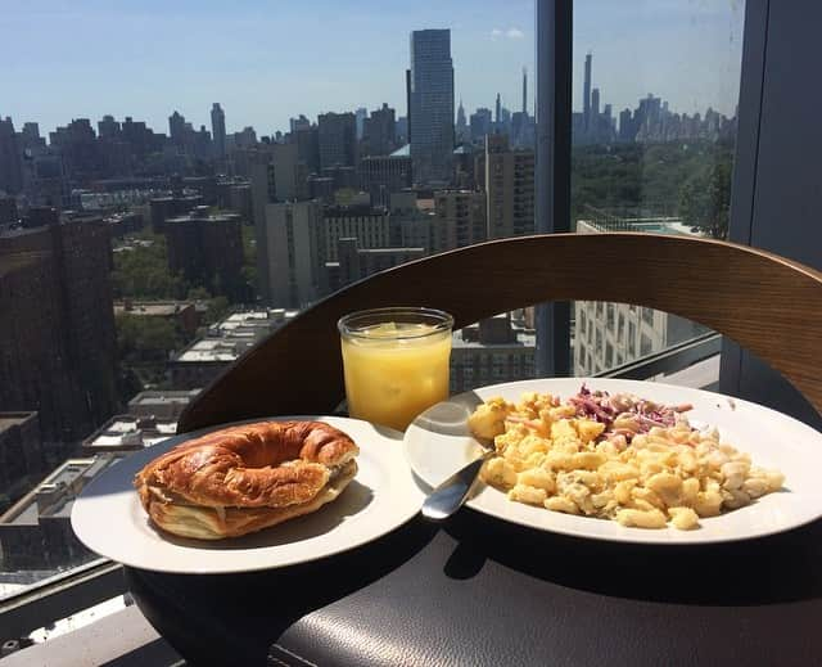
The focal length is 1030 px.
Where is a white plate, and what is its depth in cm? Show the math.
Pixel: (265, 548)
Opposite edges: (77, 535), (421, 494)
Span in the image = sqrt((421 - 77)**2 + (535 - 494)**2) = 346 px
Physical span ~ 20.8 cm
Depth = focal length * physical span / span in the image = 1030 * 20.8 / 346 = 61.9 cm
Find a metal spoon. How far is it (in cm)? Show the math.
Pixel: (455, 489)
Opposite edges: (428, 518), (493, 447)
Span in the image = sqrt((493 - 428)**2 + (518 - 447)**2) = 96 px
Physical span ~ 5.8 cm
Depth = focal length * physical span / span in the image = 1030 * 5.8 / 96 = 62.2 cm
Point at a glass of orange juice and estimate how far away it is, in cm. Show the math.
Pixel: (394, 363)
Opposite edges: (371, 420), (416, 309)
Span in the image = sqrt((416 - 371)**2 + (420 - 309)**2) = 120 px
Physical span ~ 9.4 cm
Depth = focal length * physical span / span in the image = 1030 * 9.4 / 120 = 80.7 cm
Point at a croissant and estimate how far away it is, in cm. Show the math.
Pixel: (247, 478)
Opposite edges: (141, 501), (357, 453)
Span in the image = sqrt((357 - 141)**2 + (501 - 453)**2) = 221 px
Physical span ~ 13.3 cm
Depth = focal length * physical span / span in the image = 1030 * 13.3 / 221 = 62.0 cm
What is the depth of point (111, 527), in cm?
61.4
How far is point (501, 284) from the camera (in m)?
1.001
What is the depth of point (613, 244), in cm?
99.3
